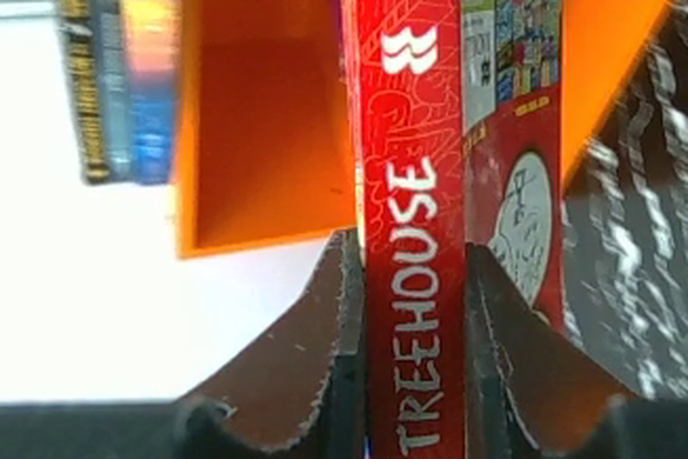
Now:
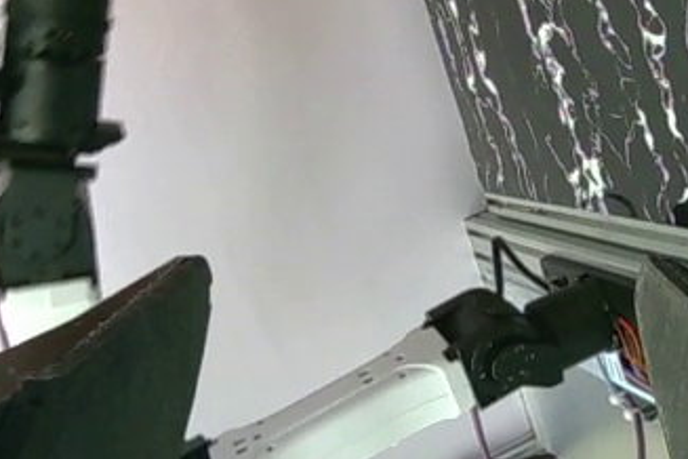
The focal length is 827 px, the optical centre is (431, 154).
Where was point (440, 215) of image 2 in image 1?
out of view
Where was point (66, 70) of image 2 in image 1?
moved
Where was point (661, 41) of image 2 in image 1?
out of view
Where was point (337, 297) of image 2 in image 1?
out of view
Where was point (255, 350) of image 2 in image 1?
out of view
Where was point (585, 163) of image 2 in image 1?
out of view
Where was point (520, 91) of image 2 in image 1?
out of view
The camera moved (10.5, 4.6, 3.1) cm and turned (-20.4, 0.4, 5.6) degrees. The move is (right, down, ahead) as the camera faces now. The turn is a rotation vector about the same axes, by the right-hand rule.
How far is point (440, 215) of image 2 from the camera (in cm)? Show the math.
Match in image 1: out of view, so can't triangulate
Depth by eye ≈ 98.3 cm
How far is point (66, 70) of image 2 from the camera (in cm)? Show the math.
Match in image 1: it moved, so can't triangulate
Depth by eye ≈ 46.5 cm
